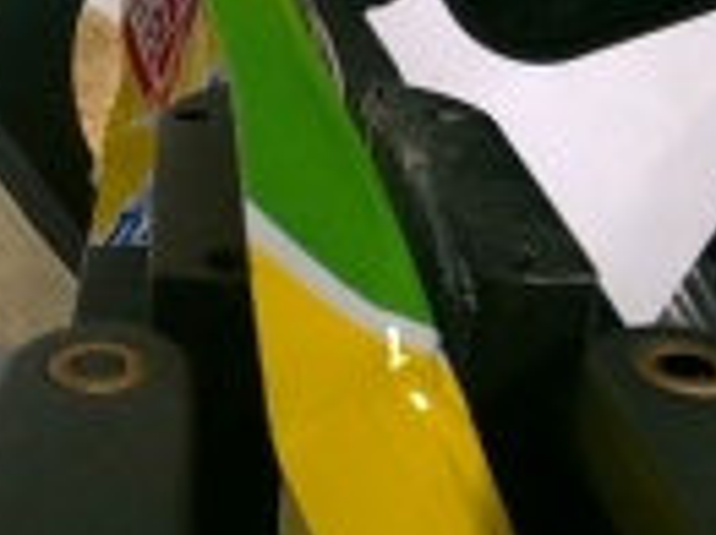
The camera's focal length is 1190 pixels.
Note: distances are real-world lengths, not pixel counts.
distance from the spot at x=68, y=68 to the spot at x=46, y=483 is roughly 12.7 centimeters
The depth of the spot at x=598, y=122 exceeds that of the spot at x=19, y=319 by 15.7 centimeters.
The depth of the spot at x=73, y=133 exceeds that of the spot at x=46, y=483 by 11.6 centimeters.
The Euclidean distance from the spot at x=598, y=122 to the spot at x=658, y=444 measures 33.5 centimeters.
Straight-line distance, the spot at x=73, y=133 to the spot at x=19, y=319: 7.1 centimeters.
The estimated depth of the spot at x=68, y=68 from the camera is 18.0 centimeters.
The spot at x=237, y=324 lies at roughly 8.4 centimeters from the camera.
